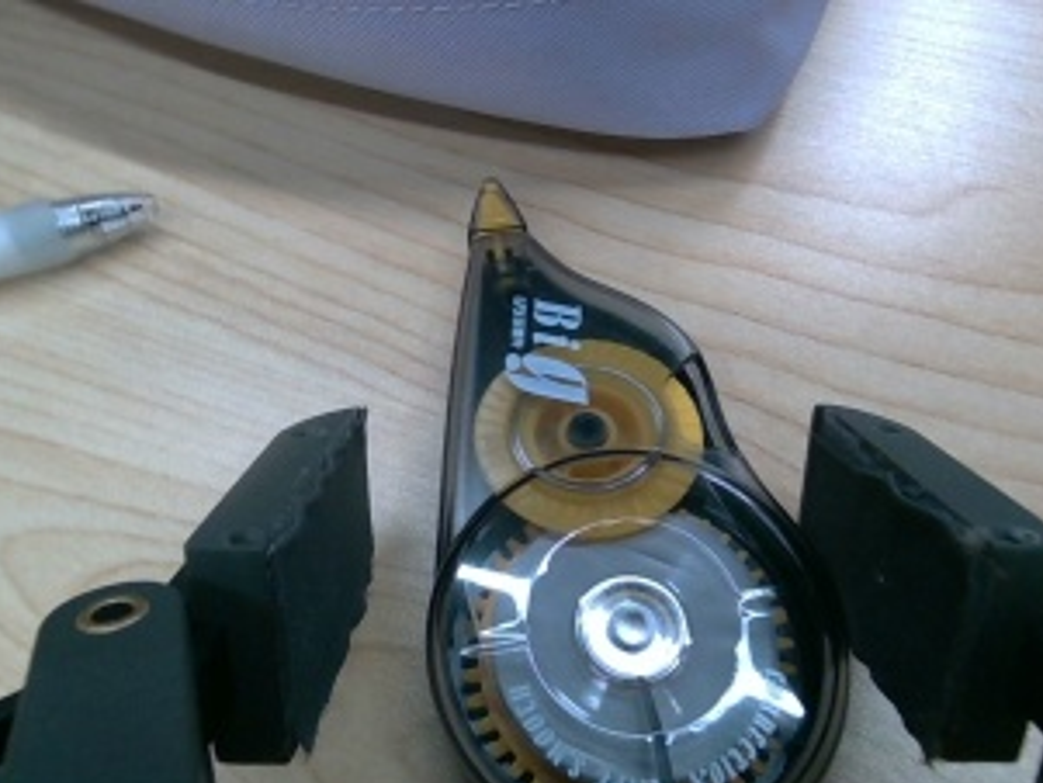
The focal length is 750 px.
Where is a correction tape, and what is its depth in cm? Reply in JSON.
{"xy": [642, 653], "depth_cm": 7.7}
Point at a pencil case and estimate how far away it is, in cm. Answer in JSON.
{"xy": [621, 67], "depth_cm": 12.3}
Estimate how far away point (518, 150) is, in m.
0.15
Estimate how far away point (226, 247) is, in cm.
13.8
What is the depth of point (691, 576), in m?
0.08
